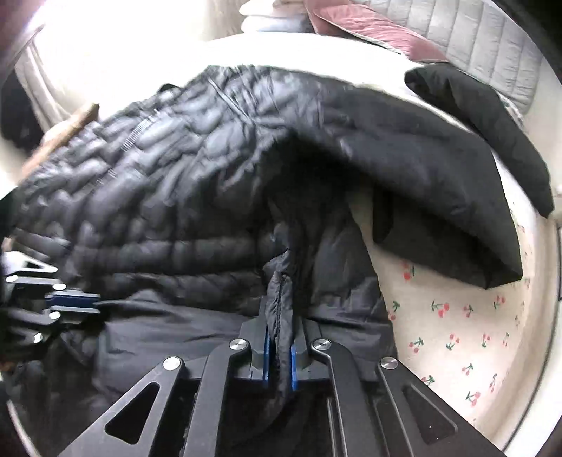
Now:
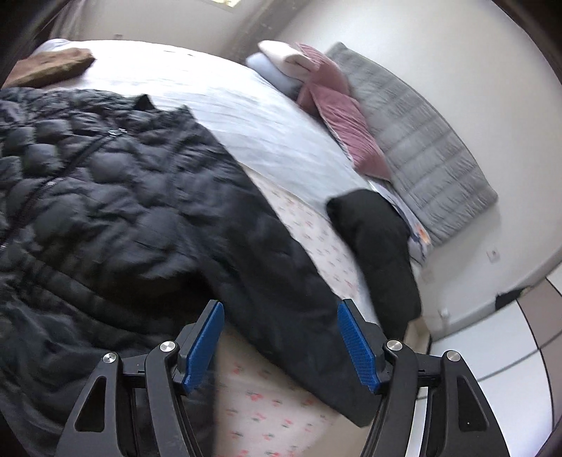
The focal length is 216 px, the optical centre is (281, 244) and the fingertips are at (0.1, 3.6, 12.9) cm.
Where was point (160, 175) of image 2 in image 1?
[213, 108]
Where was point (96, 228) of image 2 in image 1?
[157, 181]
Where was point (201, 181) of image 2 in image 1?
[261, 86]
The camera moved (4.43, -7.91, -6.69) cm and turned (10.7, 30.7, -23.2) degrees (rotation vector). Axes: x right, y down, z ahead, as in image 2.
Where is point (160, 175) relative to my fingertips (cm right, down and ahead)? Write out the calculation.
Same point in image 1: (213, 108)
Lens distortion: too large to triangulate
Estimated depth ≈ 26.3 cm
Right of the camera ≈ -17.3 cm
Down from the camera ≈ -9.9 cm
Offset = (right, down, depth) - fingertips = (-17.3, -9.9, 26.3) - (0.1, 3.6, 12.9) = (-17.4, -13.5, 13.4) cm
Between the fingers? no
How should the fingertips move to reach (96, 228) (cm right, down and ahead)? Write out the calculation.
Same point in image 1: (157, 181)
Lens distortion: too large to triangulate
Estimated depth ≈ 16.9 cm
Right of the camera ≈ -20.1 cm
Down from the camera ≈ -1.7 cm
Offset = (right, down, depth) - fingertips = (-20.1, -1.7, 16.9) - (0.1, 3.6, 12.9) = (-20.2, -5.3, 4.0) cm
Between the fingers? no
